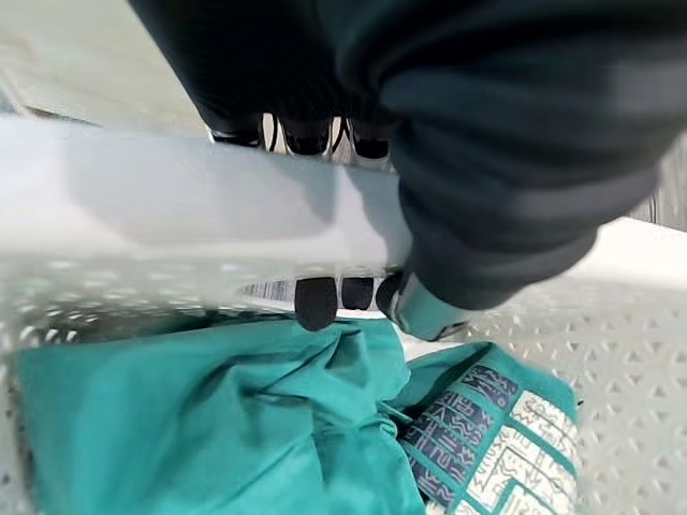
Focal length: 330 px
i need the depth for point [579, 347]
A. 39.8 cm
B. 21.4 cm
B. 21.4 cm
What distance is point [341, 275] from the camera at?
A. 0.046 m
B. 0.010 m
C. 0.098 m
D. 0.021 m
C. 0.098 m
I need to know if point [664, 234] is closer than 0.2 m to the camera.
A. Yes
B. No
A. Yes
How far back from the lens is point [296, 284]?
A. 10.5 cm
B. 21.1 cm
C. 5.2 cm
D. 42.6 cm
A. 10.5 cm
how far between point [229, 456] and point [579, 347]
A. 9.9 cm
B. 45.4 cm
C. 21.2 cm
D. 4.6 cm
C. 21.2 cm
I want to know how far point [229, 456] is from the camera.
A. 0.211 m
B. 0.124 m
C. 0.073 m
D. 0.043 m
B. 0.124 m
